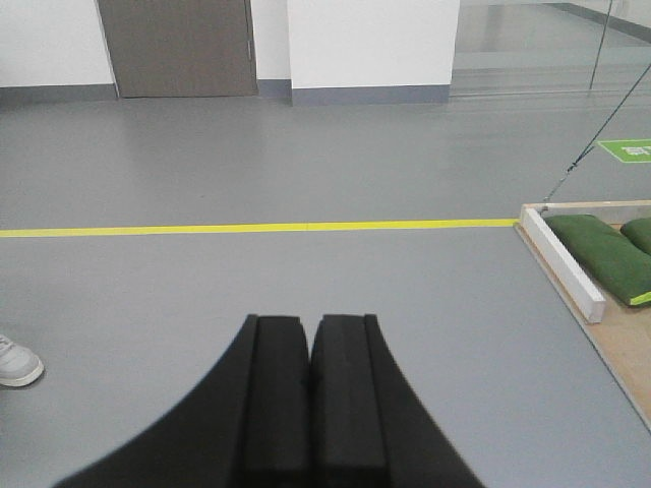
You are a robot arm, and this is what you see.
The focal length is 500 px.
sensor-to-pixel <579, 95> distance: 304 centimeters
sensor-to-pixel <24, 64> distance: 318 centimeters
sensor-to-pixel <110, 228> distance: 190 centimeters
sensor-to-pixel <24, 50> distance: 314 centimeters
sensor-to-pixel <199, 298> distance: 152 centimeters
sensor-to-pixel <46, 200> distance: 211 centimeters
